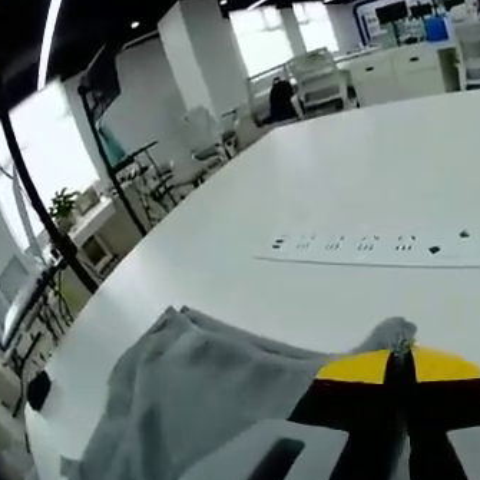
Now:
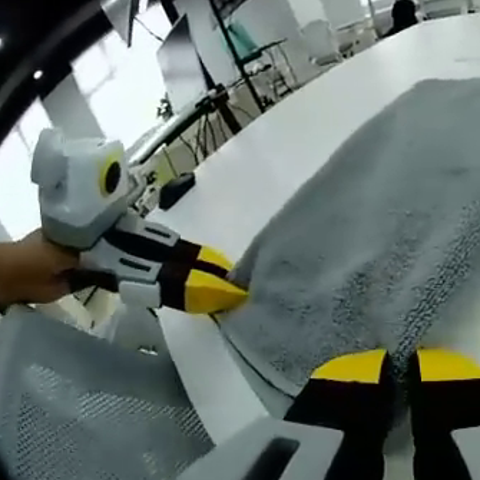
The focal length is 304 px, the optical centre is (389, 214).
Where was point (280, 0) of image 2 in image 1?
[167, 82]
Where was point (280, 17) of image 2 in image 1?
[164, 104]
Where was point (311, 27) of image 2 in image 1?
[194, 115]
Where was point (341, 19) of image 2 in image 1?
[227, 102]
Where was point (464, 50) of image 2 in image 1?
[273, 227]
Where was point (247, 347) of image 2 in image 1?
out of view
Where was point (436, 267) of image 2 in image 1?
out of view
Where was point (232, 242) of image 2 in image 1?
out of view
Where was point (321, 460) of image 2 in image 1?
on the gripper
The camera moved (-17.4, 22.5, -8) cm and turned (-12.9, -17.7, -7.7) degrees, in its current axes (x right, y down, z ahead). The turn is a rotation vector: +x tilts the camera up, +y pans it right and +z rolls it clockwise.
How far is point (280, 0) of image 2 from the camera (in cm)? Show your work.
In image 1: (167, 82)
Lens distortion: too large to triangulate
Estimated depth ≈ 386.6 cm
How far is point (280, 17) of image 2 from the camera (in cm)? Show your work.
In image 1: (164, 104)
Lens distortion: too large to triangulate
Estimated depth ≈ 398.2 cm
